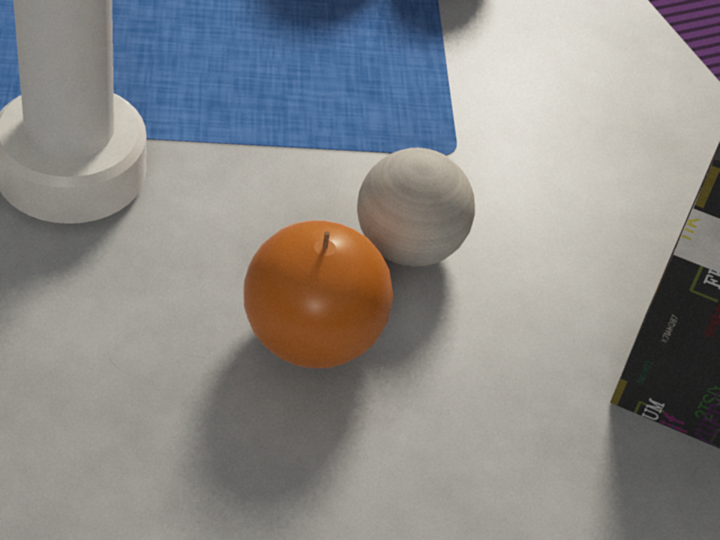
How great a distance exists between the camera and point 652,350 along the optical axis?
66.5 cm

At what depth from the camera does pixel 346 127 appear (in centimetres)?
81.8

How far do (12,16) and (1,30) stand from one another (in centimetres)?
1.4

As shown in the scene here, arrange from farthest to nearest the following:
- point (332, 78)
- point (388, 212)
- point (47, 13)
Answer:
point (332, 78), point (388, 212), point (47, 13)

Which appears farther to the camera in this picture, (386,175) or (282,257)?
(386,175)

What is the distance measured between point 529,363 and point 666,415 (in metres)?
0.074

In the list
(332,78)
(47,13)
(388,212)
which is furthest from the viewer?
(332,78)

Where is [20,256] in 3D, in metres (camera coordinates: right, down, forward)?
(-0.178, -0.007, 0.722)

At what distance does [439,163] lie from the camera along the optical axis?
28.19 inches

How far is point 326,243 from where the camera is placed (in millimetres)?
655

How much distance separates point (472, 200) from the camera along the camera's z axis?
725 mm

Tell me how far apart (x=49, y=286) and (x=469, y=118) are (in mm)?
279

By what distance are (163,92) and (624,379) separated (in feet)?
1.063

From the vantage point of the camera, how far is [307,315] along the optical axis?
25.53 inches

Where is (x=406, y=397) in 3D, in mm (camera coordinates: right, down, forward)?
(23, 64, 691)

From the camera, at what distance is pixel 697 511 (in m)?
0.666

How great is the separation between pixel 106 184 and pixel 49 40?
0.090 metres

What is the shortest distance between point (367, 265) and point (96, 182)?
0.158 metres

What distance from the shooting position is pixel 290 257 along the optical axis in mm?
656

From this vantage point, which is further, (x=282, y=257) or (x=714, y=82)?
(x=714, y=82)

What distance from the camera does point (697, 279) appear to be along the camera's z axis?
0.623 meters

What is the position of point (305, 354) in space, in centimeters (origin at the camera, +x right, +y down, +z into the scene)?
(-2.6, 4.1, 66.1)
